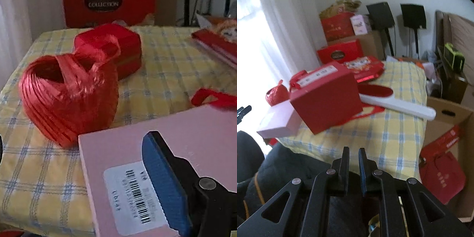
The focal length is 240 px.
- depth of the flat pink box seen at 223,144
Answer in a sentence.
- The flat pink box seen at 223,144 sits 20.3 cm from the camera.
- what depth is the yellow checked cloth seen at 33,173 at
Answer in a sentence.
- The estimated depth of the yellow checked cloth seen at 33,173 from the camera is 23.6 cm.
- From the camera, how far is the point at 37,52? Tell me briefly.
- The camera depth at the point at 37,52 is 42.6 cm.
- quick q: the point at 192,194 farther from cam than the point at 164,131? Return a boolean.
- False
